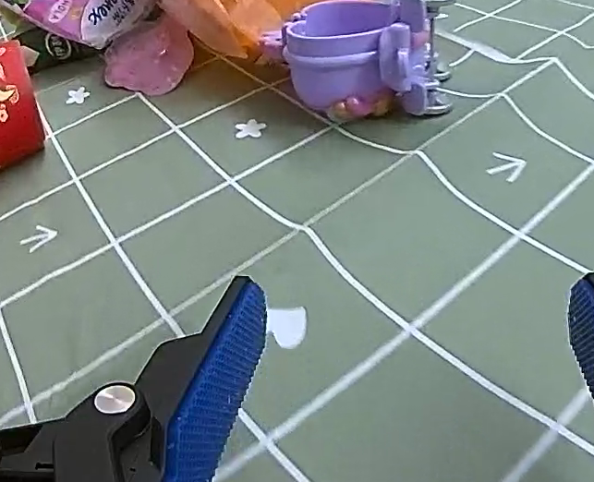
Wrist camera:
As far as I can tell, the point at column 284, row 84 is 261 mm from the camera.
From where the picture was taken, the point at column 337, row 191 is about 198 mm away.
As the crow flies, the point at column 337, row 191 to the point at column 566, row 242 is 79 mm.
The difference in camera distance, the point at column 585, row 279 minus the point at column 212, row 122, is -140 mm.
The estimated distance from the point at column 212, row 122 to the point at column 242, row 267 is 92 mm.
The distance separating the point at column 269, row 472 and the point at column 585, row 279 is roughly 84 mm.
